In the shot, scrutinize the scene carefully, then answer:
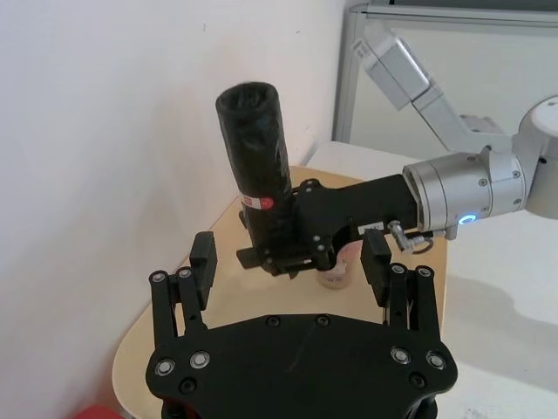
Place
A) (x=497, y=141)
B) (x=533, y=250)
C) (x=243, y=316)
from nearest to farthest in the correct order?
(x=497, y=141) < (x=243, y=316) < (x=533, y=250)

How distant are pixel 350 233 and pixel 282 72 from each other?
1.032ft

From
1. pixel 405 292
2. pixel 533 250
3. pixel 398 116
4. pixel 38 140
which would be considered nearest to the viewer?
pixel 405 292

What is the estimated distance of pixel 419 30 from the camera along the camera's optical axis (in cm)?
60.7

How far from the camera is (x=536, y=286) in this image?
1.396ft

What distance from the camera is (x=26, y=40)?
18.2cm

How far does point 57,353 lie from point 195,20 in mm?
289

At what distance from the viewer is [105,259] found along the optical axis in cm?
27.6

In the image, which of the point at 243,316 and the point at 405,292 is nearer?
the point at 405,292

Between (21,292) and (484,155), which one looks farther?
(484,155)

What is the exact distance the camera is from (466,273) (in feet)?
1.447

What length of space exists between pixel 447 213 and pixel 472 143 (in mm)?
51

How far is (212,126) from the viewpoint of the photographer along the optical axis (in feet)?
1.203

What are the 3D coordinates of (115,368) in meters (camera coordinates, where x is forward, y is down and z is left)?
(0.272, 0.126, 0.130)

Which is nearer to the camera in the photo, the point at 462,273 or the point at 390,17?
the point at 462,273

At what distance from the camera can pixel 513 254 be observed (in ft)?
1.546

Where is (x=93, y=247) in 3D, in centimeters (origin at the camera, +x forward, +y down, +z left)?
(26.0, 2.8, 14.1)

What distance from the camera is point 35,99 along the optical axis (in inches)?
7.61

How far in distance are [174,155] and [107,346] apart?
7.14 inches

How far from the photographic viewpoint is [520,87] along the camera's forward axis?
597mm

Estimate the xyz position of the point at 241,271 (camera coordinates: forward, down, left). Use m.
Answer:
(0.462, 0.082, 0.050)

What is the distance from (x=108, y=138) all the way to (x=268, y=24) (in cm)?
26.3

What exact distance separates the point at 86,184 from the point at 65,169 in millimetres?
20
